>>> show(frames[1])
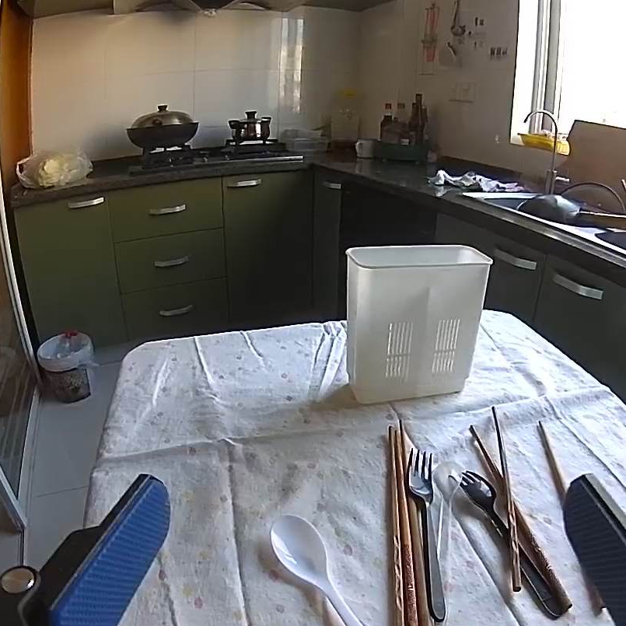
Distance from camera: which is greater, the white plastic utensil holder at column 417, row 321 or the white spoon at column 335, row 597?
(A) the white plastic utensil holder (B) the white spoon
(A)
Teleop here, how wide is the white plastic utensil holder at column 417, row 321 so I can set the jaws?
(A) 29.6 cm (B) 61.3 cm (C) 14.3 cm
(C)
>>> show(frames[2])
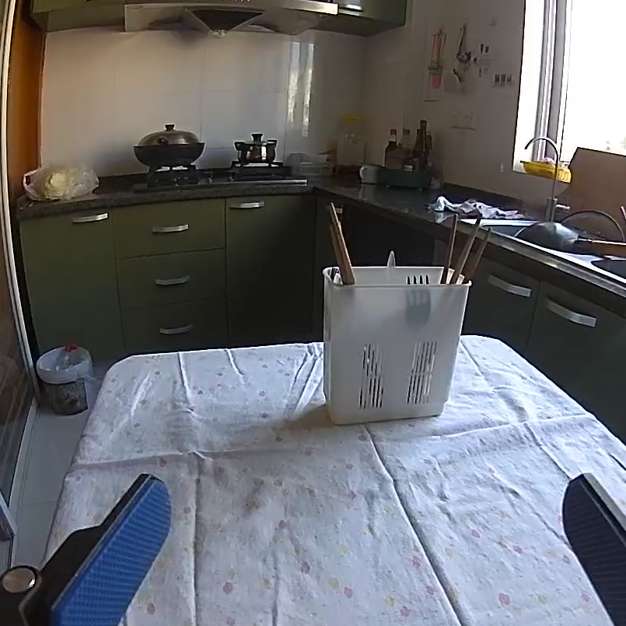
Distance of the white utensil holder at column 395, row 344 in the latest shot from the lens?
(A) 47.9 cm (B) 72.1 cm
(A)
